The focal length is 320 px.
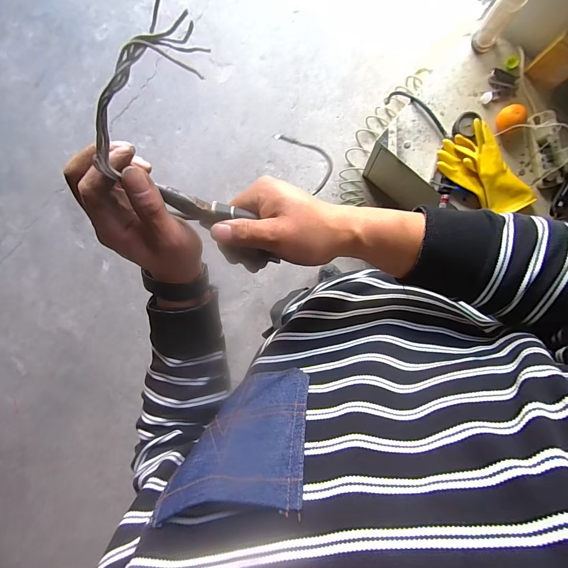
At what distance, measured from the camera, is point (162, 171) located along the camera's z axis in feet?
4.067

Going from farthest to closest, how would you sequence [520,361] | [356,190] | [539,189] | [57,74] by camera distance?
[57,74] → [356,190] → [539,189] → [520,361]

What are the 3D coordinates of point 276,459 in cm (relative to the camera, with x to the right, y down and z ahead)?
(-0.5, 12.0, 21.6)

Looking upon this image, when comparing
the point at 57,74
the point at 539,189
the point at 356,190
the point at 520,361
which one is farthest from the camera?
the point at 57,74

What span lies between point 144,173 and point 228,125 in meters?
1.120

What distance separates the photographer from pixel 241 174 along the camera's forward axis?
4.206ft

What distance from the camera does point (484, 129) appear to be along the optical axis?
76.5 centimetres

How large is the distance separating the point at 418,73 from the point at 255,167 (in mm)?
644

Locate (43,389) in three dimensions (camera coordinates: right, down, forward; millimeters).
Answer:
(-1109, 488, 1454)

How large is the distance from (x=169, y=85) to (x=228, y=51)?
0.845 ft

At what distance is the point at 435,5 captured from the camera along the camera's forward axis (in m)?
1.044

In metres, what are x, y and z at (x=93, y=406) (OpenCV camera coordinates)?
(-0.914, 0.586, 1.515)

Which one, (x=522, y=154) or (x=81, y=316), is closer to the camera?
(x=522, y=154)

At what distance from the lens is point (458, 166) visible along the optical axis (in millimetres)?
784

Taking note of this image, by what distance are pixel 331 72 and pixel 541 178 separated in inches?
30.90

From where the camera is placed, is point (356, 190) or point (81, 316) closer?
point (356, 190)

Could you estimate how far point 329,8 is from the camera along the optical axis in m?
1.129

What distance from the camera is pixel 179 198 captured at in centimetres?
25.4

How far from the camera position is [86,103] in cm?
120.9

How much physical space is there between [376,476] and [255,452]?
0.271 ft

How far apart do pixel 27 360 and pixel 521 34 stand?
6.877 feet

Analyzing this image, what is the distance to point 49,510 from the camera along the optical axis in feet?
5.155

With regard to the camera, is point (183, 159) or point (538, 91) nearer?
point (538, 91)
